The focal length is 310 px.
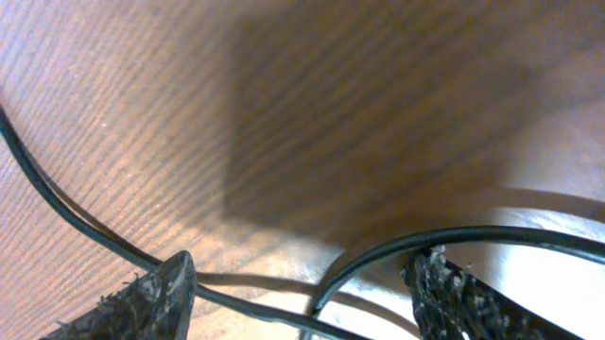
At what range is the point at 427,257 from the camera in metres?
0.086

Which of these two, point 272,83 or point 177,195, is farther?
point 177,195

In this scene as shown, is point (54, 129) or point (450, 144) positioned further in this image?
point (54, 129)

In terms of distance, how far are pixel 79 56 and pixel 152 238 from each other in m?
0.076

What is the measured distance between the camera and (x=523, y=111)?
73 millimetres

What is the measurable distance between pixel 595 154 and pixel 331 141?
0.205 ft

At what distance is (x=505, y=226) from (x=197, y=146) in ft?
0.318

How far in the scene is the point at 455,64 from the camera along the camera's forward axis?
2.97 inches

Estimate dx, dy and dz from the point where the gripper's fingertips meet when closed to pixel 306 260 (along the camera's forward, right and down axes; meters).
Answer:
(0.008, 0.003, -0.004)

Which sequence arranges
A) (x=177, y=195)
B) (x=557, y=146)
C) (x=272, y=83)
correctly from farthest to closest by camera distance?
(x=177, y=195) > (x=272, y=83) > (x=557, y=146)

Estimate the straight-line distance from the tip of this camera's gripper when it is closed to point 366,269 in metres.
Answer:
0.021

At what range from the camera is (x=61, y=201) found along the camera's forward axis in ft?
0.461

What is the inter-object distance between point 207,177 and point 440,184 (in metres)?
0.076

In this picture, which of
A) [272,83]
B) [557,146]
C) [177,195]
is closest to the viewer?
[557,146]

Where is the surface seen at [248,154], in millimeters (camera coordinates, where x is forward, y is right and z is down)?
(101, -17, -5)

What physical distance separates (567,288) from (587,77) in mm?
53

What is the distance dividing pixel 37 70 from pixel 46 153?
0.036 m

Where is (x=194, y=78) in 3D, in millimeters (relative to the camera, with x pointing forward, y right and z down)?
(102, -35, -30)

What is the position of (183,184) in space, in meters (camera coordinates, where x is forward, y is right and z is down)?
(0.113, -0.043, 0.006)

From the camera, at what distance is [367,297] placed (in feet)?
0.324

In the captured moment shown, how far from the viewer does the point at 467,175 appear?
0.080 meters

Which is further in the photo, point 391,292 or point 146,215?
point 146,215

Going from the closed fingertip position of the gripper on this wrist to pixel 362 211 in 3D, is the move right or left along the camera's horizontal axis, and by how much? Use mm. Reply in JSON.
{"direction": "right", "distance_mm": 19}

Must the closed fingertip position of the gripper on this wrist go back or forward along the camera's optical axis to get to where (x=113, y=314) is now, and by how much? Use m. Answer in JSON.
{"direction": "back", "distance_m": 0.034}

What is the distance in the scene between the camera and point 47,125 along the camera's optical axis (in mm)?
132

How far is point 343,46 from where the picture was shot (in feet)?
0.273

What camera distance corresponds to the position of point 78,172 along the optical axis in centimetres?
13.2
